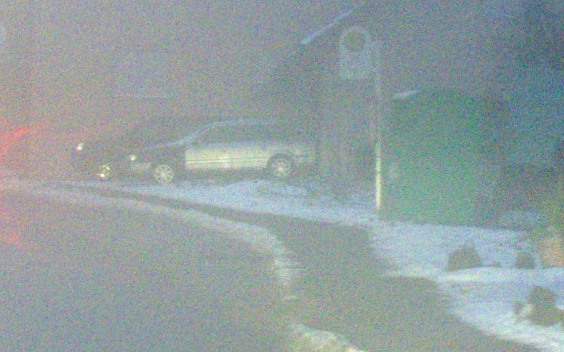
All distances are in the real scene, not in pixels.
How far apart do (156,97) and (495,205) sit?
82.5 ft

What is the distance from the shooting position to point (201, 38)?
59.4 metres

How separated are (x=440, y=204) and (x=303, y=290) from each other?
12.4 m

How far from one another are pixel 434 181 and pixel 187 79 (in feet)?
82.4

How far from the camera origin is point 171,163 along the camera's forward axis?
53.7m

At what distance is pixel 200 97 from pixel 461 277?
3683 cm

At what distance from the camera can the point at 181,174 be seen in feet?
177

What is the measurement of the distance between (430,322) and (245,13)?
4160cm

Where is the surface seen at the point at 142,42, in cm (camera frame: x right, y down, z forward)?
(-353, -334, 5919)

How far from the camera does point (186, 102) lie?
5931 cm

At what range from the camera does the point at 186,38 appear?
59.3m

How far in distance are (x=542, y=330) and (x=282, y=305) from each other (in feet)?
12.8

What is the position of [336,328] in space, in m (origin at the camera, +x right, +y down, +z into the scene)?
(0.40, 1.12, 17.39)

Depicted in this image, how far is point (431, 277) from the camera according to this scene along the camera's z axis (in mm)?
23652

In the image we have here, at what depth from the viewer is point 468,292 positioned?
21364 mm

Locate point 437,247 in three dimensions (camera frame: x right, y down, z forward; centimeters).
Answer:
(188, 86, 2864)

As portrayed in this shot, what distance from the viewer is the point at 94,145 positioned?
56696mm

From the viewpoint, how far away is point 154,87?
195ft

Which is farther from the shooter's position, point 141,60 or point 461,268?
point 141,60
